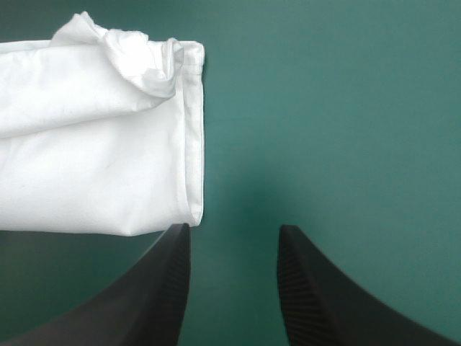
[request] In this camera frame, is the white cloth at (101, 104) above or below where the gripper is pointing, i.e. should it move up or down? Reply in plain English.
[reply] Direction: up.
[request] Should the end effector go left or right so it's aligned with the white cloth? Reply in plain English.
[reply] Should be left.
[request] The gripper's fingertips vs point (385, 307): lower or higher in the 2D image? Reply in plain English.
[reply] The gripper's fingertips are higher in the 2D image.
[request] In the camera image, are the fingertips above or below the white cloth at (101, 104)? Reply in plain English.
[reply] In the camera image, the fingertips are below the white cloth at (101, 104).
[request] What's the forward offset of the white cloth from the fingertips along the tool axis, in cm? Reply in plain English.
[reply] Estimated 12.3 cm.
